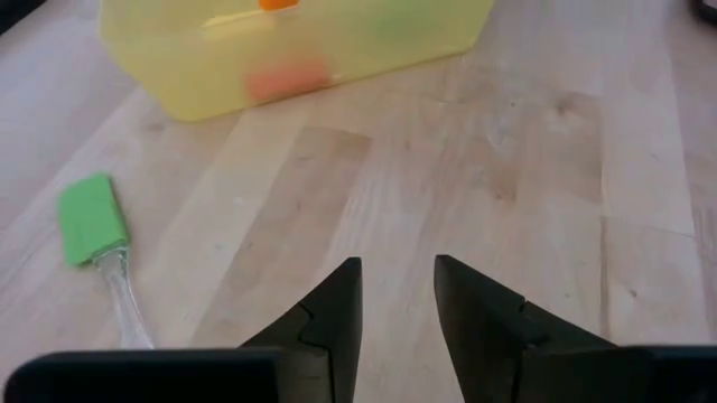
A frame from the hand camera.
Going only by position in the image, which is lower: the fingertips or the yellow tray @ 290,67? the fingertips
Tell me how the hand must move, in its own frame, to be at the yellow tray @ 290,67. left: 5.9 centimeters, up: 6.0 centimeters, forward: 16.7 centimeters
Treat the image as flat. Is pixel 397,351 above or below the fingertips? below
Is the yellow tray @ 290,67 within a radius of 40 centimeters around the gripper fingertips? yes
